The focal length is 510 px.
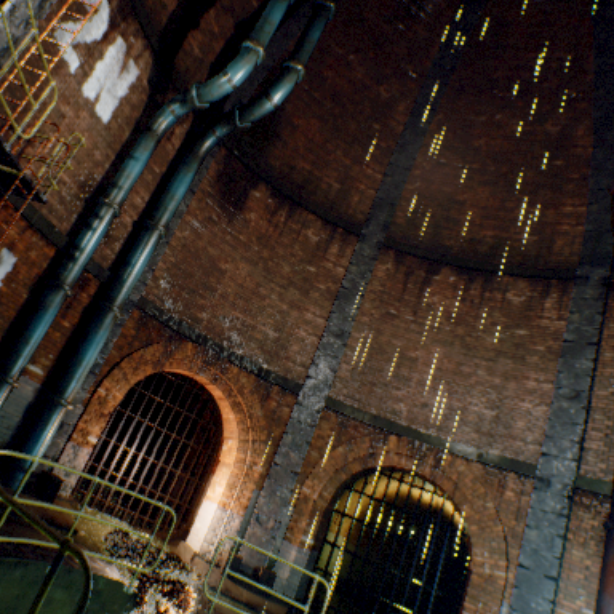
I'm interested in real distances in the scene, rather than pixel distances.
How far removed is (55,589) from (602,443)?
34.7 ft

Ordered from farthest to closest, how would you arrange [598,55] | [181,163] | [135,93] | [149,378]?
[149,378] > [598,55] > [181,163] > [135,93]

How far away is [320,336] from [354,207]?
4145 mm

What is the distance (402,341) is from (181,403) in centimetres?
877

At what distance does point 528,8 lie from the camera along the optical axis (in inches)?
574

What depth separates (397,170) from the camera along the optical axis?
1559 centimetres

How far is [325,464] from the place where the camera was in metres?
12.7

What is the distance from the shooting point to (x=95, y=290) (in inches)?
420

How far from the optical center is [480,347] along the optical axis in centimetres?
1368

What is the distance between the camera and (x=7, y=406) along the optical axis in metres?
9.28

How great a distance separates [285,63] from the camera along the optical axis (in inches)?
450

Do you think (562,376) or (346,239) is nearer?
(562,376)

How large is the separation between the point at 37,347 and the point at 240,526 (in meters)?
6.28

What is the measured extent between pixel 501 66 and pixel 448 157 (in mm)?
2777

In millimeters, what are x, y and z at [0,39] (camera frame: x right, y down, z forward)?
(-4571, -4007, 6946)

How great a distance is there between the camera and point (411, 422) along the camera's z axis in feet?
43.2

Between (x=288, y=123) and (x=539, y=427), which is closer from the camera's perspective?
(x=539, y=427)

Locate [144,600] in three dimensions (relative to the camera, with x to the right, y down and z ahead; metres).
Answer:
(-2.81, 5.03, 8.62)

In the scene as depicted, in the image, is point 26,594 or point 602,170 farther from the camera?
point 602,170

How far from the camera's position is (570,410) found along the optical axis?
12.0 metres

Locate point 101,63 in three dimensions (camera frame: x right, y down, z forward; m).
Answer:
(-4.17, -4.94, 9.72)

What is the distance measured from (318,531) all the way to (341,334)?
4.84 m

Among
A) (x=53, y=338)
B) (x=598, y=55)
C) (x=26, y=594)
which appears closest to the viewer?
(x=26, y=594)
